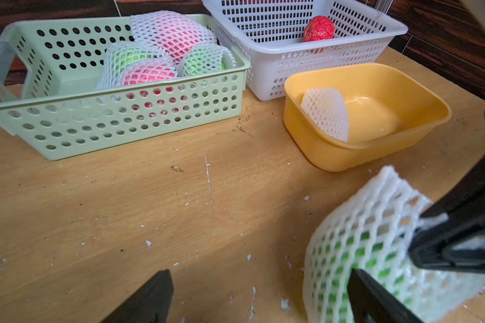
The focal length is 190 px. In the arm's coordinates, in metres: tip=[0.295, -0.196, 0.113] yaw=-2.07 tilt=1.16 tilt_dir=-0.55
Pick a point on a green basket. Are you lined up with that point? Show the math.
Green basket: pixel (69, 119)
Where the gripper would land if lowered vertically: (244, 307)
Offset right in the picture ≈ -0.205 m
Offset up in the picture ≈ 0.156 m
Picture right, in the arm's axes = (cos(yaw), sin(yaw)) = (cos(-2.07), sin(-2.07)) = (-0.479, -0.878)
Picture up, in the arm's axes = (-sin(yaw), cos(yaw)) = (0.878, -0.479)
Move = offset right · picture right + offset up · picture up = -0.205 · (-0.479, -0.878) + 0.156 · (0.878, -0.479) = (0.235, 0.105) m
Target = tip + move = (0.295, -0.196) + (0.235, 0.105) = (0.530, -0.091) m
Distance to move = √(0.235² + 0.105²) = 0.257 m
Lined up (within 0.02 m)? 0.257 ≥ 0.02, so no
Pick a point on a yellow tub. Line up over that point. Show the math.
Yellow tub: pixel (396, 110)
Where the gripper would land if lowered vertically: (244, 307)
Offset right in the picture ≈ 0.270 m
Offset up in the picture ≈ 0.288 m
Picture right, in the arm's axes = (cos(yaw), sin(yaw)) = (cos(-2.07), sin(-2.07)) = (-0.479, -0.878)
Picture up, in the arm's axes = (-sin(yaw), cos(yaw)) = (0.878, -0.479)
Move = offset right · picture right + offset up · picture up = 0.270 · (-0.479, -0.878) + 0.288 · (0.878, -0.479) = (0.124, -0.375) m
Target = tip + move = (0.295, -0.196) + (0.124, -0.375) = (0.419, -0.571) m
Distance to move = √(0.124² + (-0.375)²) = 0.395 m
Already lined up (within 0.02 m)? 0.395 ≥ 0.02, so no
